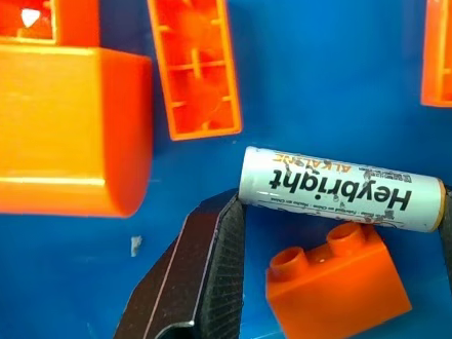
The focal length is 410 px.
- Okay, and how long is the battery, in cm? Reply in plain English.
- I make the battery about 4.6 centimeters.
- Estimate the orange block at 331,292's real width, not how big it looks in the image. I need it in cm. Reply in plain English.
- Something like 3.1 centimeters.
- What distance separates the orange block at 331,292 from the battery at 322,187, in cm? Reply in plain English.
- That's roughly 2.6 centimeters.
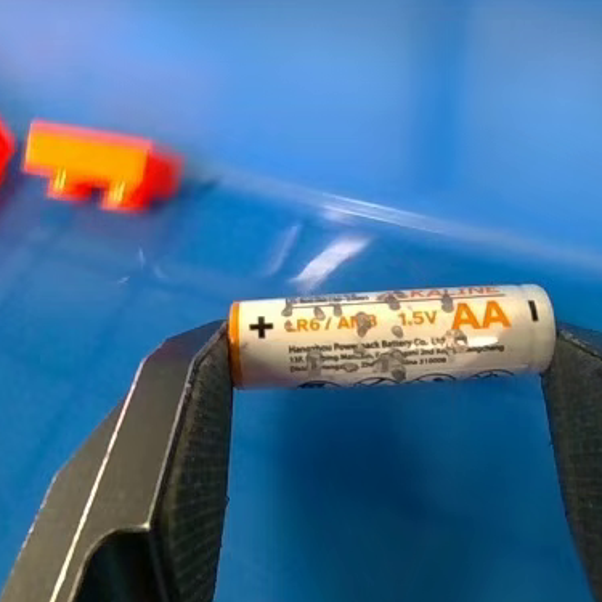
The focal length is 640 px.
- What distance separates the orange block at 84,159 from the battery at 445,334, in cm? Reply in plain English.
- That's roughly 10.4 centimeters.
